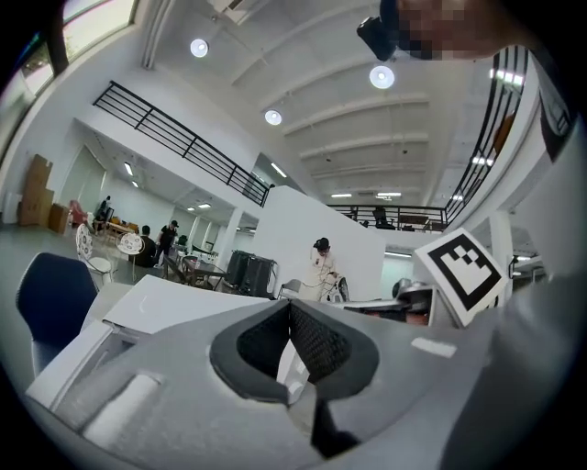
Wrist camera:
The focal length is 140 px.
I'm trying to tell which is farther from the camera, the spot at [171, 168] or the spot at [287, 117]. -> The spot at [287, 117].
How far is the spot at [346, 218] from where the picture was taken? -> Approx. 294 cm.
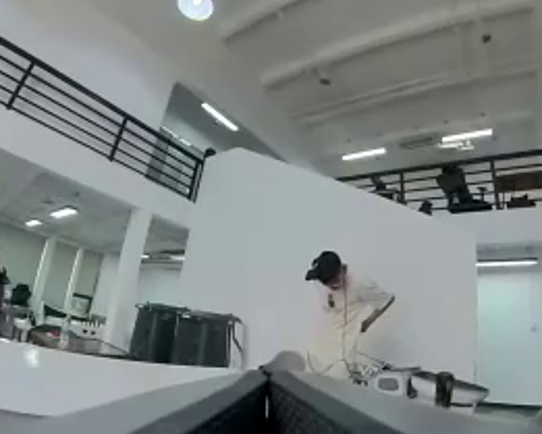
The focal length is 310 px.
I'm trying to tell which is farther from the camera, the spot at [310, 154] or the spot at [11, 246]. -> The spot at [310, 154].
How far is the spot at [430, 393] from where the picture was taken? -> Approx. 133 cm.
